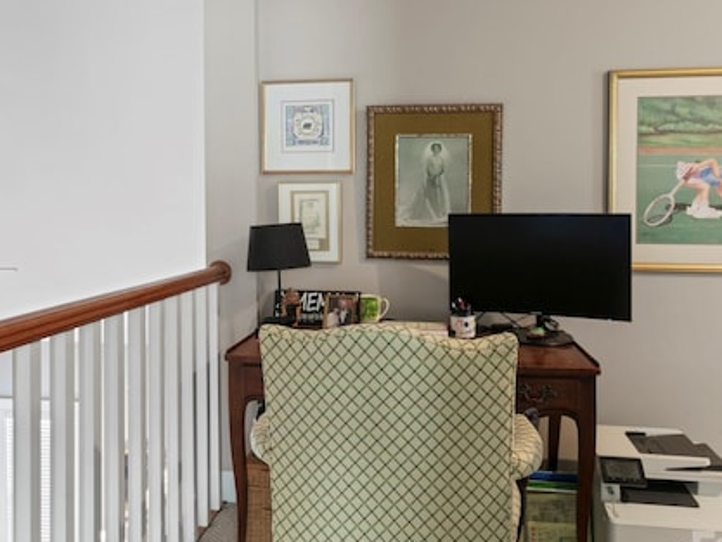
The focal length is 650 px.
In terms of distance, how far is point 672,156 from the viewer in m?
2.59

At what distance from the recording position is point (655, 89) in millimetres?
2561

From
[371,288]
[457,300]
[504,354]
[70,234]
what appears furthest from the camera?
[70,234]

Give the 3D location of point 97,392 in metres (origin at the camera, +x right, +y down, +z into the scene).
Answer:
(-0.71, 0.33, 1.74)

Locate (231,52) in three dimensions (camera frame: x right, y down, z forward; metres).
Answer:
(-0.55, -0.93, 2.67)

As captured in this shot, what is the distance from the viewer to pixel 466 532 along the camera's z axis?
1.63m

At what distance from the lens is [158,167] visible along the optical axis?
10.5 feet

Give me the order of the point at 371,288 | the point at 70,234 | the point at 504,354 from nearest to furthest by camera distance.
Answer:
the point at 504,354
the point at 371,288
the point at 70,234

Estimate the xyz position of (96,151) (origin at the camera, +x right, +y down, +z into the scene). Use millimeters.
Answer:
(-1372, -617, 3234)

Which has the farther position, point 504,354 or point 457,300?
point 457,300

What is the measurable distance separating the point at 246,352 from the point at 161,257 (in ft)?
4.87

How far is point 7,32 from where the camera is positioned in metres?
2.94

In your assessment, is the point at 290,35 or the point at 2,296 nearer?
the point at 290,35

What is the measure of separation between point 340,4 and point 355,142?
0.60 metres

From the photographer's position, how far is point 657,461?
2334mm

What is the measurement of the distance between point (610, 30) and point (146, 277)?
2664 millimetres

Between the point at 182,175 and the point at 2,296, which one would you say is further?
the point at 2,296

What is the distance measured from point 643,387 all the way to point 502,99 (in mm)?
1278

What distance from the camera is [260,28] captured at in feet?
8.92

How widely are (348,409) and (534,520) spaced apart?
1214mm

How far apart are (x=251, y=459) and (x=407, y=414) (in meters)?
1.03

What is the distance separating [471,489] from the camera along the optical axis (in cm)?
160

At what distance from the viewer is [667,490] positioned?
2343mm
